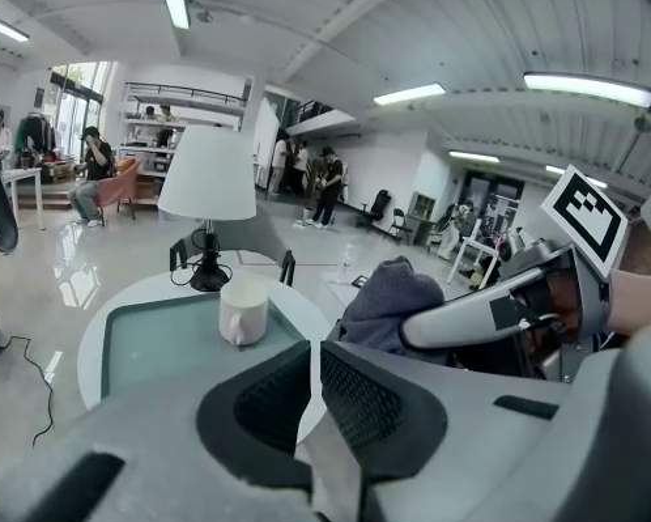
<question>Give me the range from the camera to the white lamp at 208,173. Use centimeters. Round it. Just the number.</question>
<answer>30</answer>
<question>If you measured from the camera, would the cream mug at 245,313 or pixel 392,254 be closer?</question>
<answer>cream mug at 245,313</answer>
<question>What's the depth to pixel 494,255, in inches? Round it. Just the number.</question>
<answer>88</answer>
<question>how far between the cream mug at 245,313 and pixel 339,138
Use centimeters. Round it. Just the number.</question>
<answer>651</answer>
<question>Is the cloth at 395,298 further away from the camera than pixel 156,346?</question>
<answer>no</answer>
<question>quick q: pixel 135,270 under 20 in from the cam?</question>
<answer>no</answer>
